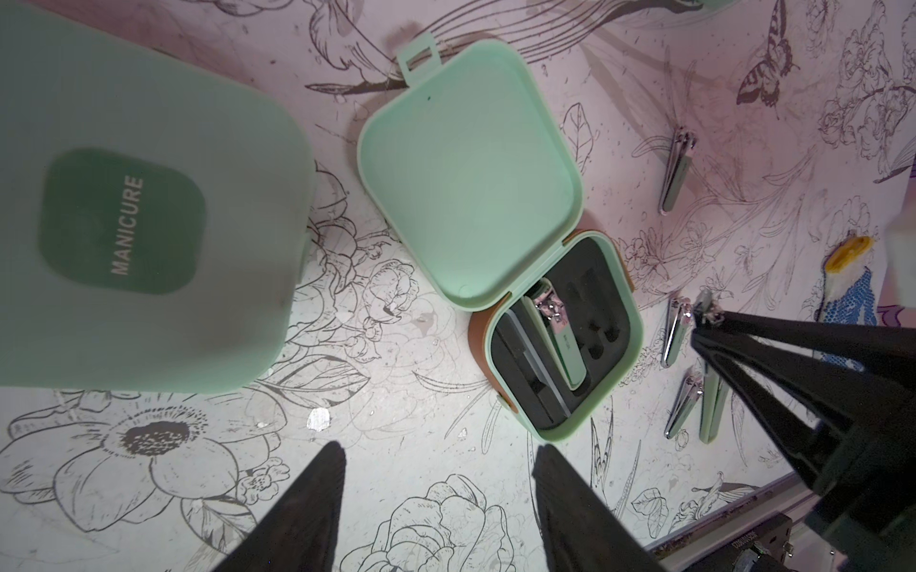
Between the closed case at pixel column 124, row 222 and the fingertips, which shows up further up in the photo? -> the closed case at pixel column 124, row 222
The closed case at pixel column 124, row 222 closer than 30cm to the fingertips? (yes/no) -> yes
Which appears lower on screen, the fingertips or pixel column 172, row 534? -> pixel column 172, row 534
